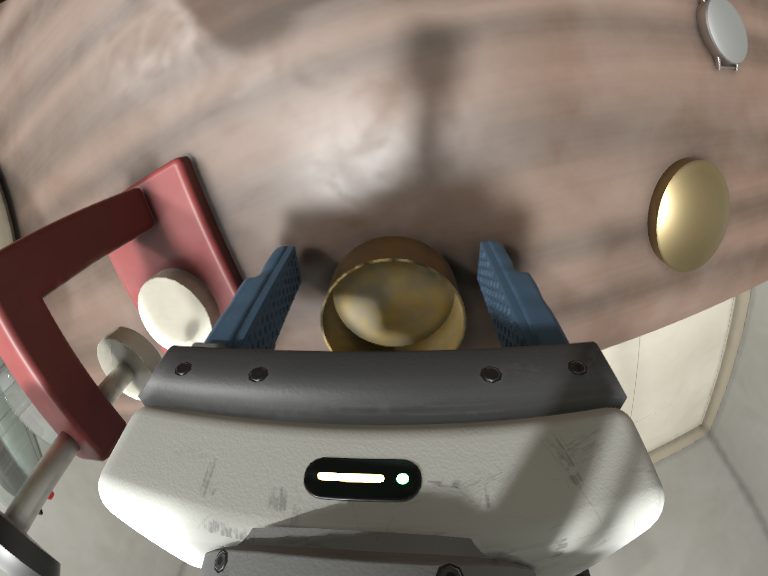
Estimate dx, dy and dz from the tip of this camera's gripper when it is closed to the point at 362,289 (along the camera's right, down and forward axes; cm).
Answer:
(-1.3, 1.3, 1.8)

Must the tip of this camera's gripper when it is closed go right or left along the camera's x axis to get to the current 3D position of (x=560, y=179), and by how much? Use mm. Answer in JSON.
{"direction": "right", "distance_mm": 85}

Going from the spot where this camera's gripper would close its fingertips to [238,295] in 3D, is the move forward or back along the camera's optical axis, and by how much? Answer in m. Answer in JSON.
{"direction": "back", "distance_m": 0.039}

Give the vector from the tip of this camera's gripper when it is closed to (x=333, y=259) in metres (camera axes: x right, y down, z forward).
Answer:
(-0.027, -0.002, 0.012)

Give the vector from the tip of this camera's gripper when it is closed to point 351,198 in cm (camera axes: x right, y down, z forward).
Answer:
(-1.7, -3.0, -0.2)

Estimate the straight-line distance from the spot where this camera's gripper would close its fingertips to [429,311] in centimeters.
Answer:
4.0

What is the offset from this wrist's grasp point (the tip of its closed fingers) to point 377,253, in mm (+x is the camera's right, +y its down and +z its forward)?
(-4, -2, -15)

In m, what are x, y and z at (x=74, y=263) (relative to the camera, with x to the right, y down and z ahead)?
(-0.120, -0.009, 0.098)

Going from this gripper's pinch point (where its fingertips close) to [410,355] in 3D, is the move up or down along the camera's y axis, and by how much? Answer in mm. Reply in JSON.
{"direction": "down", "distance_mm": 27}

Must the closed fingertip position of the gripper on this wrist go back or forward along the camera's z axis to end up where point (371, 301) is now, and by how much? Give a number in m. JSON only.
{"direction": "forward", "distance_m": 0.021}

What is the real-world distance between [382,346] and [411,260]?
0.07 meters

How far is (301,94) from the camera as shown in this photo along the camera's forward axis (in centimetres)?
13.9

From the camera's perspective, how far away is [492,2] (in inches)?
4.53

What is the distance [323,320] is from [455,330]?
0.210 feet

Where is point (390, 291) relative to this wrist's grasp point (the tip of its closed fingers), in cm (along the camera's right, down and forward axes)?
(0.2, 1.4, 1.7)

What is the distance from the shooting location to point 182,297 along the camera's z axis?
0.523ft

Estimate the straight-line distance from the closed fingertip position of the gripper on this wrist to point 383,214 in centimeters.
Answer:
2.3

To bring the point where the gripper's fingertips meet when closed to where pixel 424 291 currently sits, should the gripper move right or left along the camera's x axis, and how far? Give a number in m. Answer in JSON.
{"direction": "right", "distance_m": 0.019}

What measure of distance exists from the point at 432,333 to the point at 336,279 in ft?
0.23

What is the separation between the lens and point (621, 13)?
0.11m
